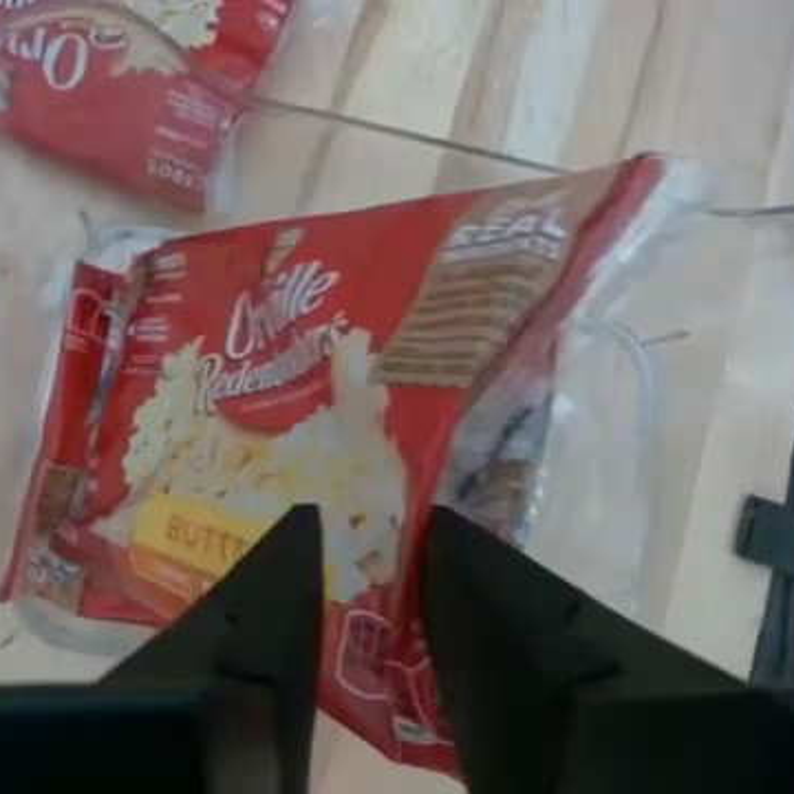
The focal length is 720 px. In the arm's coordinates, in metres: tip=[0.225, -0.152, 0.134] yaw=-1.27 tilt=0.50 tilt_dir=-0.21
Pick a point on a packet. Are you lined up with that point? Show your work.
Packet: at (87, 91)
Going straight down, the gripper lands at: (367, 528)
Error right in the image ≈ -0.048 m
Error up in the image ≈ 0.128 m
Image right, in the arm's axes = (cos(yaw), sin(yaw)) = (cos(-1.27), sin(-1.27)) = (0.296, -0.955)
Image up, in the arm's axes = (-sin(yaw), cos(yaw)) = (0.955, 0.296)
Move = error right × image right + error up × image up = -0.048 × (0.296, -0.955) + 0.128 × (0.955, 0.296) = (0.108, 0.084) m
New position = tip + move = (0.225, -0.152) + (0.108, 0.084) = (0.333, -0.068) m
Length of the move = √(0.108² + 0.084²) = 0.137 m
Lined up (within 0.02 m)? 0.137 ≥ 0.02, so no
